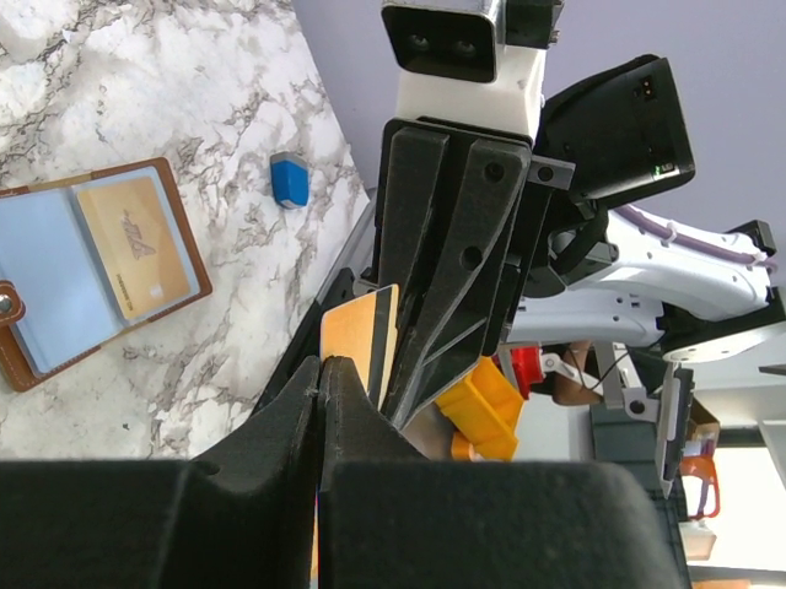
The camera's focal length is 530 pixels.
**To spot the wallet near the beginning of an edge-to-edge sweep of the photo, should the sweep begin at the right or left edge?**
left

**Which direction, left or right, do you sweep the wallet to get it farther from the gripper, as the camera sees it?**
left

